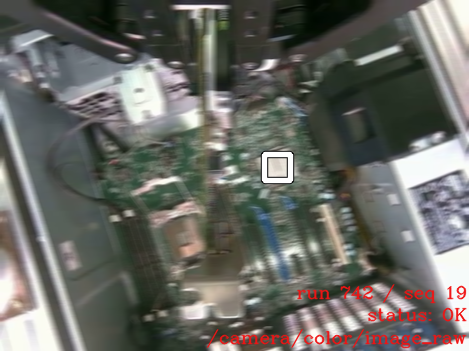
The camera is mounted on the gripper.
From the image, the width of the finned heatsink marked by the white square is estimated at 1.7 inches.
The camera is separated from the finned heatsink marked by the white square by 15.8 inches.
